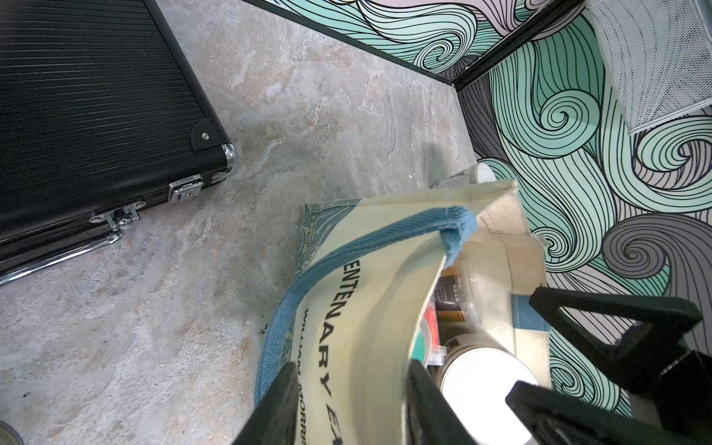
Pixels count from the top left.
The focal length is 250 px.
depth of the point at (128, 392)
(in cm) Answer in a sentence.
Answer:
The z-distance from the camera to the point at (128, 392) is 20.6 cm.
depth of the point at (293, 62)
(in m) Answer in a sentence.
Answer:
From where the picture was taken, the point at (293, 62) is about 0.395 m away.
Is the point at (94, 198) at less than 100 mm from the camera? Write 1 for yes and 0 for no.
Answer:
0
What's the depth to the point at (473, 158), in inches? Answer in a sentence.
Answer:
The point at (473, 158) sits 27.0 in from the camera.
